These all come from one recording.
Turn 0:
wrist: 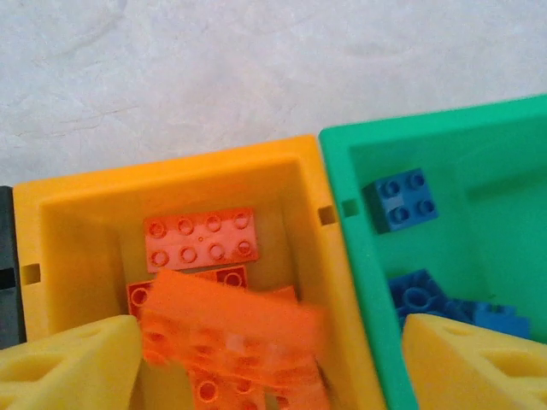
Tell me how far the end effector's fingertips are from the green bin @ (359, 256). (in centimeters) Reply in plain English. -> Estimated at 5 centimeters.
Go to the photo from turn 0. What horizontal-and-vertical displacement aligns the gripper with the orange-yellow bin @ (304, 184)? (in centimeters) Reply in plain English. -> Just 1 centimeter to the right and 2 centimeters up.
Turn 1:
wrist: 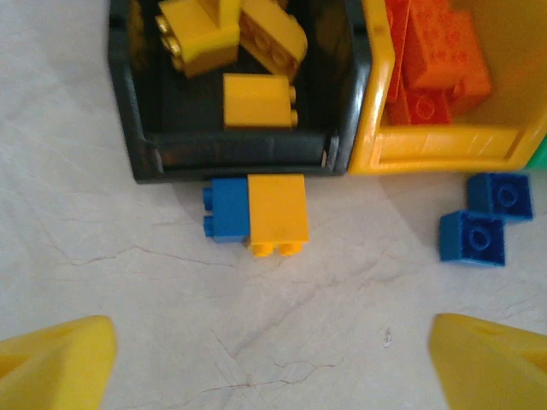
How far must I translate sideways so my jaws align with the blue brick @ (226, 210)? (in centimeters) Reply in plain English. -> From here, 2 centimeters to the left.
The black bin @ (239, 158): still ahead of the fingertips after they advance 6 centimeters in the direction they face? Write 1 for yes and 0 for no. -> 1
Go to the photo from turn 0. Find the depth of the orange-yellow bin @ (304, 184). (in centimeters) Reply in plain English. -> Maybe 14 centimeters.
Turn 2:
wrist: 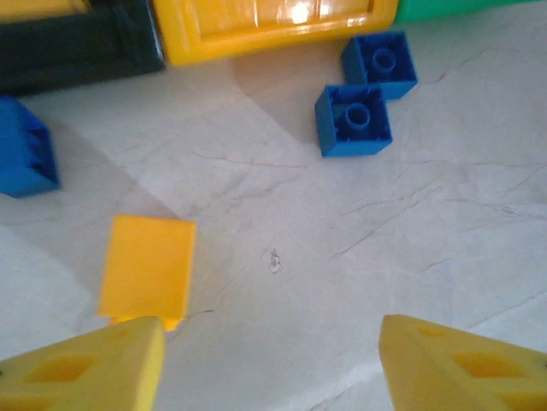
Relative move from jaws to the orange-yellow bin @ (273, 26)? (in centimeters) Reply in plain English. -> 0 centimeters to the right, 8 centimeters up and 11 centimeters forward, gripper frame.
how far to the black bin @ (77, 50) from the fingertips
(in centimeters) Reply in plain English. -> 13 centimeters from the fingertips.
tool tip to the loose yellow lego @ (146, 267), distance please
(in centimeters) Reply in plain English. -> 7 centimeters.
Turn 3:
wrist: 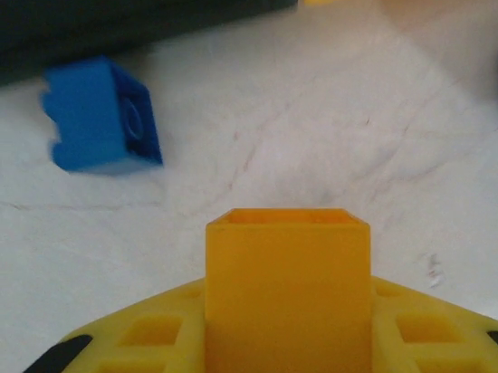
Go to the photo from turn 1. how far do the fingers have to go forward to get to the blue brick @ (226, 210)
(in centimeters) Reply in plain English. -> Approximately 9 centimeters.
